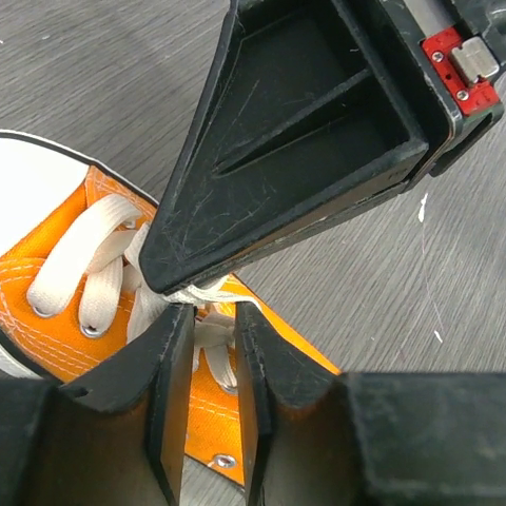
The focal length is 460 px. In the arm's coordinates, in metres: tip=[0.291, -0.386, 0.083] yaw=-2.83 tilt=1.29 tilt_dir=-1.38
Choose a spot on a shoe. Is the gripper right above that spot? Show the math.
Shoe: pixel (23, 220)
Where the gripper would land: (209, 310)
Error right in the image ≈ -0.060 m
Error up in the image ≈ 0.029 m
Image right, in the arm's axes = (cos(yaw), sin(yaw)) = (cos(-2.83), sin(-2.83)) = (-0.952, -0.307)
Image up, in the arm's axes = (-sin(yaw), cos(yaw)) = (0.307, -0.952)
Move = error right × image right + error up × image up = -0.060 × (-0.952, -0.307) + 0.029 × (0.307, -0.952) = (0.066, -0.009) m
Goal = tip + move = (0.291, -0.386) + (0.066, -0.009) = (0.357, -0.395) m
Distance to move = √(0.066² + (-0.009)²) = 0.067 m
Lined up (within 0.02 m)? 0.067 ≥ 0.02, so no
